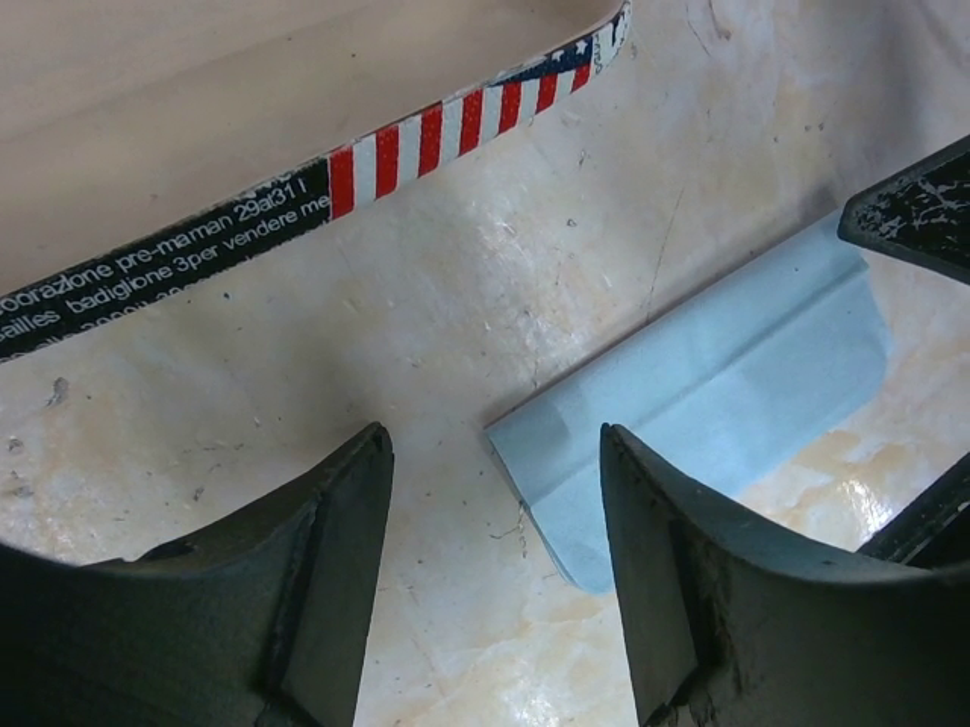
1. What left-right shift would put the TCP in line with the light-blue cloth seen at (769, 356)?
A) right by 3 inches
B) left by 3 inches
A
